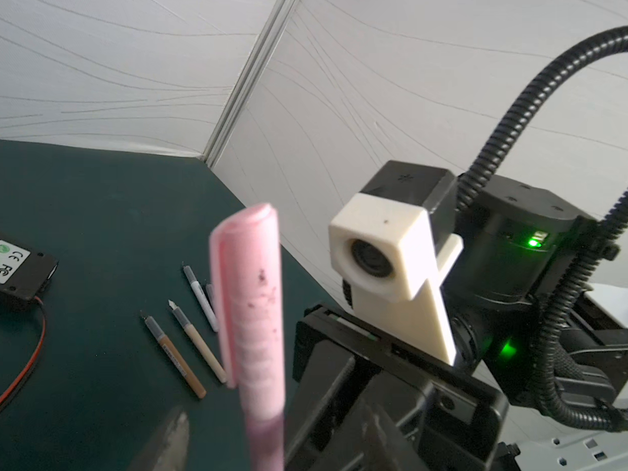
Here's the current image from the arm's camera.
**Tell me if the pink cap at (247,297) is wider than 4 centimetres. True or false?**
False

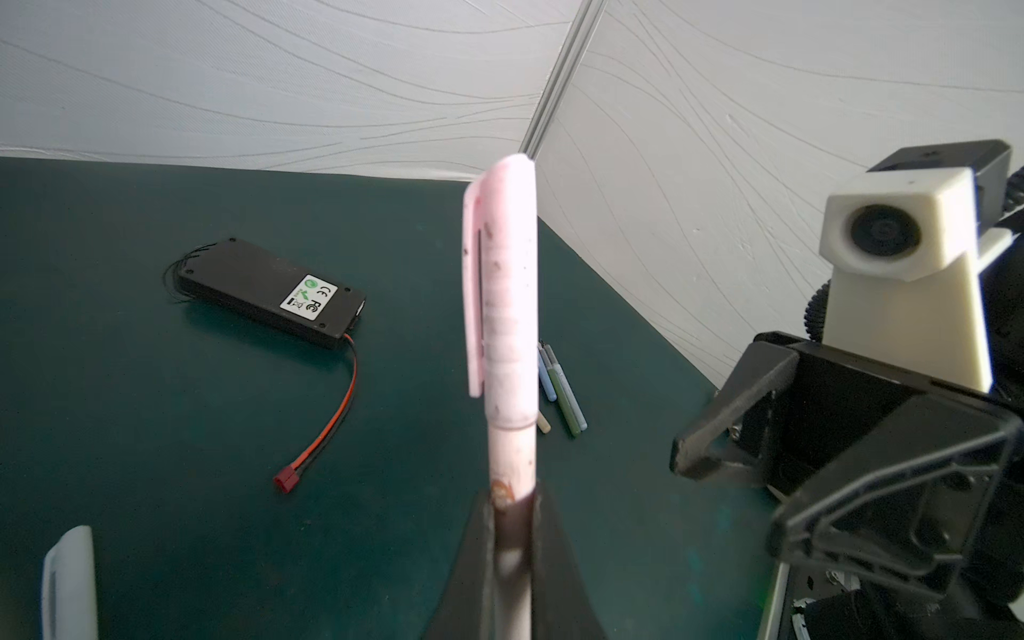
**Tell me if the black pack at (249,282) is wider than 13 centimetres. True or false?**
False

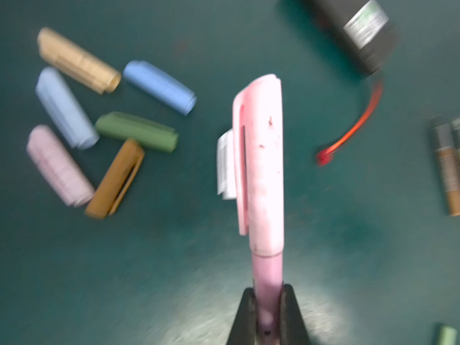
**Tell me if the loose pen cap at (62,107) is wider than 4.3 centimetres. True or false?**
False

